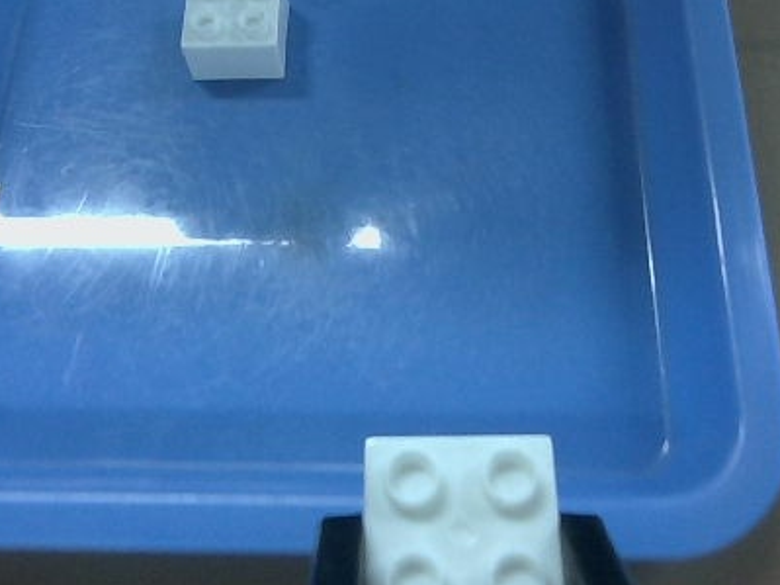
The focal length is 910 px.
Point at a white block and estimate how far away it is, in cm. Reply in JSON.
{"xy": [460, 509], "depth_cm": 14.8}
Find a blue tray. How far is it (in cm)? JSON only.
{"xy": [135, 298], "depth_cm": 28.7}
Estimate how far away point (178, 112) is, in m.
0.314
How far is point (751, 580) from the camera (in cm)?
24.8
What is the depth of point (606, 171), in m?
0.300
